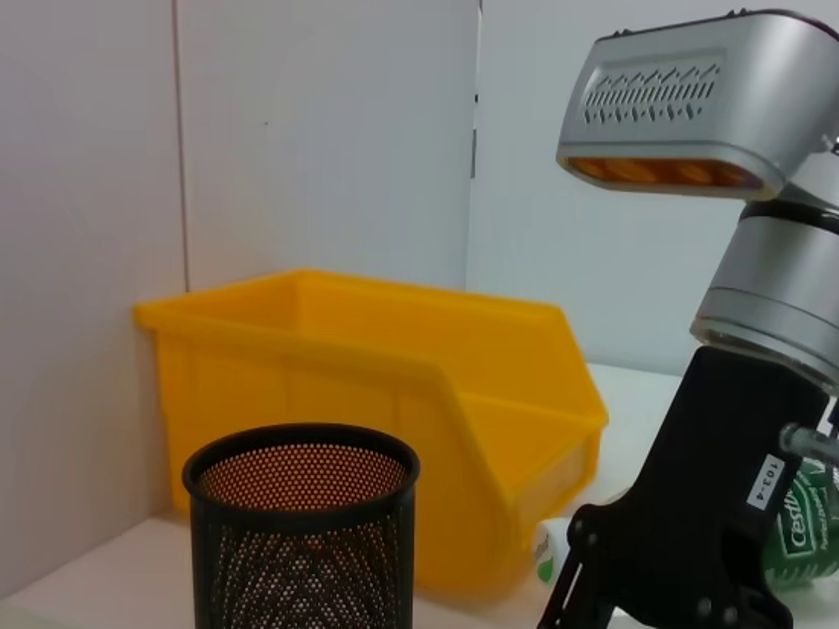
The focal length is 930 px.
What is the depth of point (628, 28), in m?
0.77
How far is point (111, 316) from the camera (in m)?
0.46
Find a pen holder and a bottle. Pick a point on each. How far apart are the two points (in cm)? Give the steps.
Pen holder: pixel (305, 579), depth ≈ 30.7 cm
Bottle: pixel (816, 517), depth ≈ 44.0 cm
Difference across the image ≈ 21.7 cm
Depth difference = 44.0 - 30.7 = 13.3 cm
Distance = √(difference across the image² + depth difference²) = √(21.7² + 13.3²) = 25.5 cm
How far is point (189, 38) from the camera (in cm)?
48.0
